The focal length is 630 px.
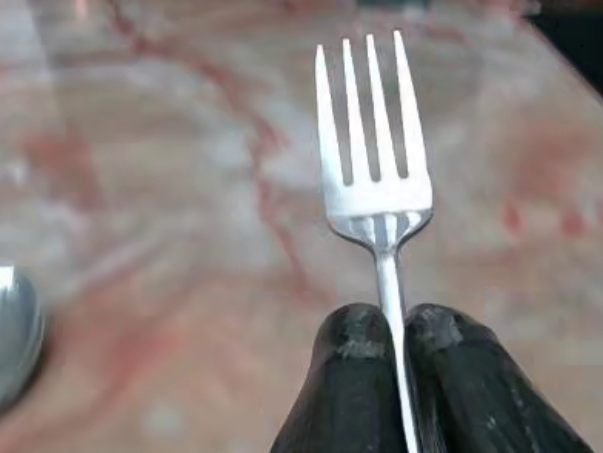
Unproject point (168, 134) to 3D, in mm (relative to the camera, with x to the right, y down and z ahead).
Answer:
(-70, -48, 334)

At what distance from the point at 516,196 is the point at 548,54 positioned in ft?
0.677

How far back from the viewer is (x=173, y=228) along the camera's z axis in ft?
0.835

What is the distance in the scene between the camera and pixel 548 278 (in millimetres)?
213

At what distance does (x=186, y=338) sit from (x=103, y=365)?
0.084ft

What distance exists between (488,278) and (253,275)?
8.3 cm

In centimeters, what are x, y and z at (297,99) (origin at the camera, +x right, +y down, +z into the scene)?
(-0.2, -7.3, 36.7)

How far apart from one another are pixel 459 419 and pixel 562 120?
0.300 m

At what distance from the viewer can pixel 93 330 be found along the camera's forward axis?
0.202 metres

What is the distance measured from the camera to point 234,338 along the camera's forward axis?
195 millimetres

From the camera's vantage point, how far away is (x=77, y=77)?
0.424 m

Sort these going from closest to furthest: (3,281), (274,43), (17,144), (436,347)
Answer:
(436,347) < (3,281) < (17,144) < (274,43)

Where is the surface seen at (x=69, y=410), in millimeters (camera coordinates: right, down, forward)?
(-64, 51, 174)

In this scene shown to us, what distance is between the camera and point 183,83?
0.399 meters

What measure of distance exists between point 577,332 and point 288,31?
363 mm

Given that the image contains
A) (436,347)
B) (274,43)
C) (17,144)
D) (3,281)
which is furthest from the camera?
(274,43)

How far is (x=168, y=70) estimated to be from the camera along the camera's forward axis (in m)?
0.424

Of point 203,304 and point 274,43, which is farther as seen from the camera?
point 274,43

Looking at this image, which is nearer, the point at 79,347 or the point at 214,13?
the point at 79,347

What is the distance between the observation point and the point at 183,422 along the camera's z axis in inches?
6.58

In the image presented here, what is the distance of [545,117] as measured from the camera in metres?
0.332

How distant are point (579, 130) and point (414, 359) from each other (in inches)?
10.82

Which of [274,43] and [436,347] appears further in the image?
[274,43]
